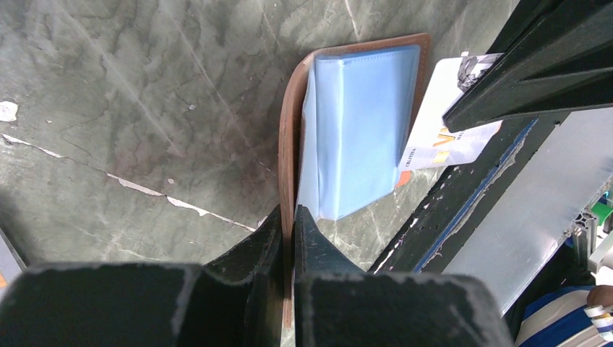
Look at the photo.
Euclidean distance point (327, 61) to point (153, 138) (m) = 0.085
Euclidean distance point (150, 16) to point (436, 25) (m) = 0.158
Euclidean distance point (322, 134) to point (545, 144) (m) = 0.321
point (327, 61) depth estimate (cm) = 14.5
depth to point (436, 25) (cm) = 18.7
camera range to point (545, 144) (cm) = 34.8
